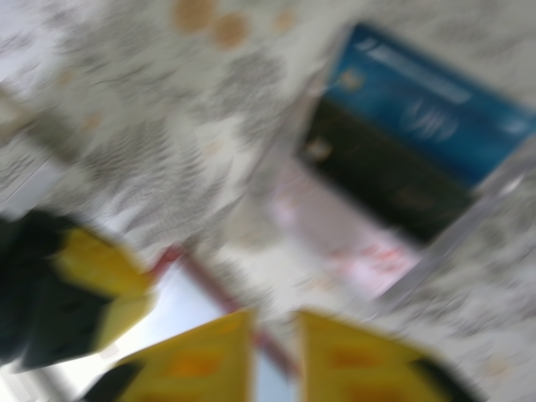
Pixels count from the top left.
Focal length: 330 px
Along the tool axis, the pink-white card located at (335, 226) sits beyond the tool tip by 84 millimeters.
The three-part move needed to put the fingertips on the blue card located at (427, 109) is 70 millimeters to the right, 47 millimeters up and 79 millimeters forward.
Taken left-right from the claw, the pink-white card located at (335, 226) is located 34 millimeters to the right.
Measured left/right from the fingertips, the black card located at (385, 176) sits 55 millimeters to the right.
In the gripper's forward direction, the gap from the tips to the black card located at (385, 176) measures 77 millimeters.
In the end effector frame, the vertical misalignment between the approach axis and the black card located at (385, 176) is 16 millimeters up.
